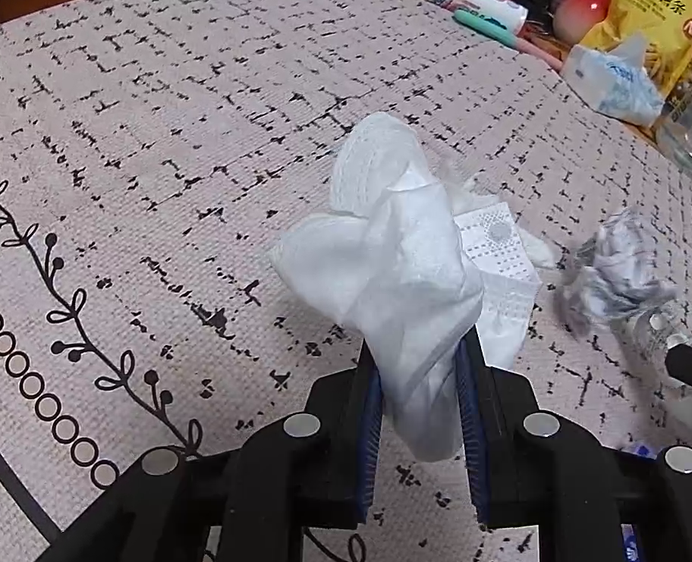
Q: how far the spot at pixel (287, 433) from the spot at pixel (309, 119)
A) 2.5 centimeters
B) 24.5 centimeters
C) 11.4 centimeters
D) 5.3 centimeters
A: B
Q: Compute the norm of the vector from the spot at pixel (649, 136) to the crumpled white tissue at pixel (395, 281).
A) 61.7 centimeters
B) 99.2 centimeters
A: A
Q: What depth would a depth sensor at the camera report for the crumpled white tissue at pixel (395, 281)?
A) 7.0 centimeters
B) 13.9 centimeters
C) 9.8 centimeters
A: C
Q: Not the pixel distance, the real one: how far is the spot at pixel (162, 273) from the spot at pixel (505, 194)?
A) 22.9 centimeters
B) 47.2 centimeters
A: A
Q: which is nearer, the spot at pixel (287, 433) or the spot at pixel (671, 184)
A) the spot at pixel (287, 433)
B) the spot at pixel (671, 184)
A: A
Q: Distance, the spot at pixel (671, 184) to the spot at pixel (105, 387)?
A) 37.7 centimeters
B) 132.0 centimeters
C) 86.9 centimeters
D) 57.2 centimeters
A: D
